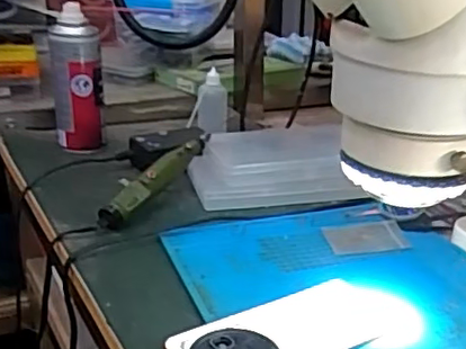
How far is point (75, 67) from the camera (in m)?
0.711
